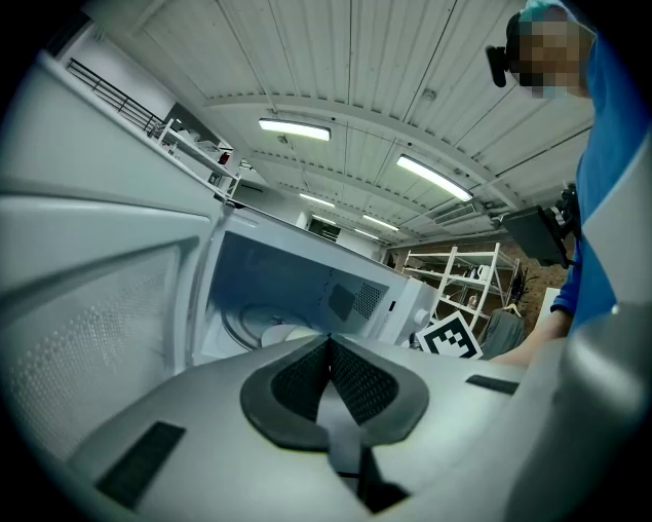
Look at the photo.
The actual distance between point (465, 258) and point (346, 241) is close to 10.3 feet.
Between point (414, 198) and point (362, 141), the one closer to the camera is point (362, 141).
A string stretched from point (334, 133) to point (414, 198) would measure 7.4 feet.
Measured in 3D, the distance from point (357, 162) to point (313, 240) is 10.8 feet.
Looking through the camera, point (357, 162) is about 9.1 feet away.
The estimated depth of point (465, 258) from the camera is 7.2 feet.
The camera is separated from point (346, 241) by 15.4 feet.
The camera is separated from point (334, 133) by 7.0 feet.
